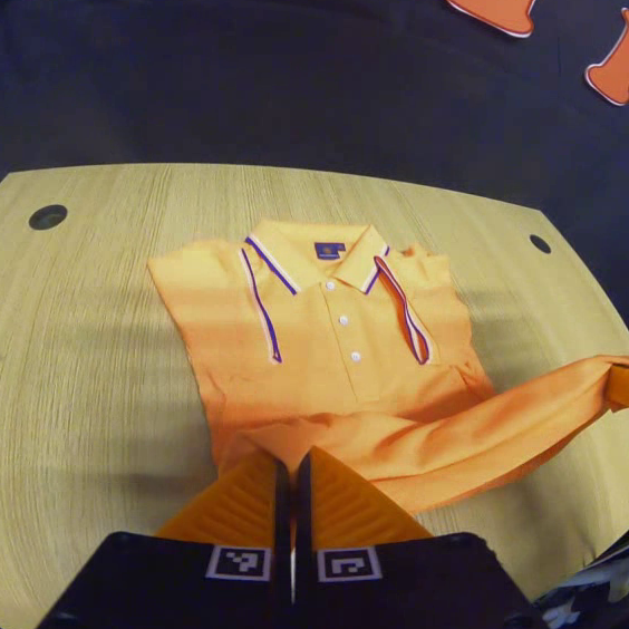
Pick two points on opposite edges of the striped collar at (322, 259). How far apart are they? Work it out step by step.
True size ~ 13.9 cm
Opposite edges: (260, 256), (375, 262)
Apparent size = sqrt((375 - 260)**2 + (262 - 256)**2) = 115 px
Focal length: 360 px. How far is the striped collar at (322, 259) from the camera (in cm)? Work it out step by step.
Depth = focal length * true size / apparent size = 360 * 13.9 / 115 = 43.5 cm
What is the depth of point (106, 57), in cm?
32.0
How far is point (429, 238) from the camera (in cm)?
52.1
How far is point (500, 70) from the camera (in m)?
0.337
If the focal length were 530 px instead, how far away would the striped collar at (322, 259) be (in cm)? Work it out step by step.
Depth = focal length * true size / apparent size = 530 * 13.9 / 115 = 64.1 cm
